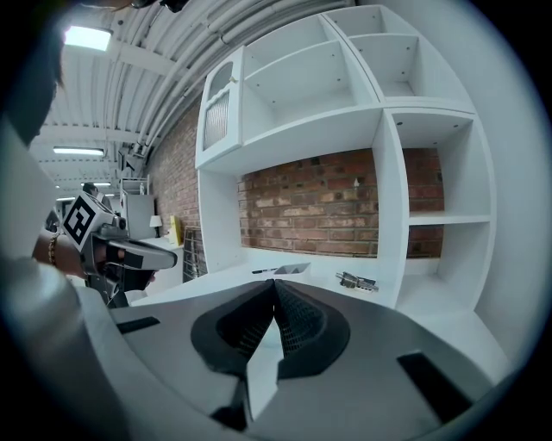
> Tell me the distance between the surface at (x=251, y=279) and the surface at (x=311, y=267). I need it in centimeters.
26.6 cm
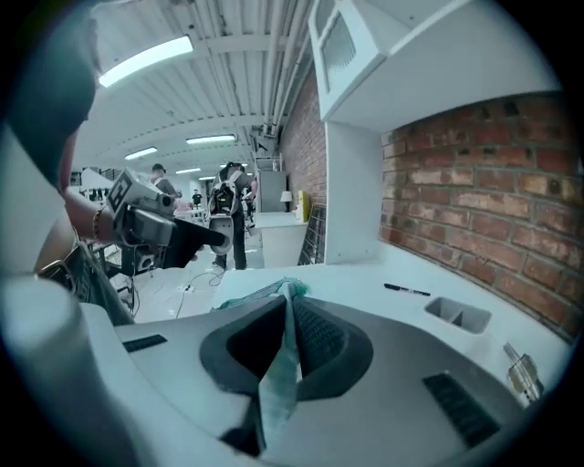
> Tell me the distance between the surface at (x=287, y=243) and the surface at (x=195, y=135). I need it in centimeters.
353.5 cm
